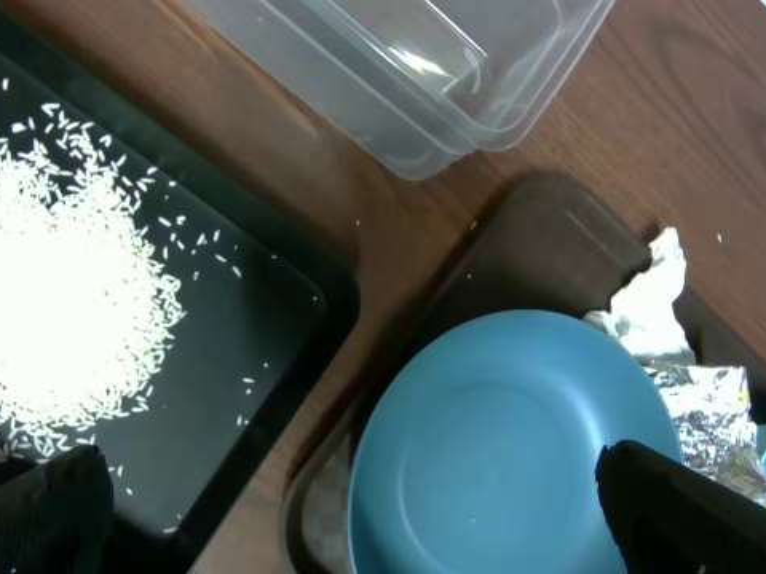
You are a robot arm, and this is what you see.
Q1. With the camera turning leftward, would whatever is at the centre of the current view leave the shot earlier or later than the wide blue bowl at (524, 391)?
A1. later

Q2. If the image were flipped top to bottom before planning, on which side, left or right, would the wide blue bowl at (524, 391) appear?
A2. right

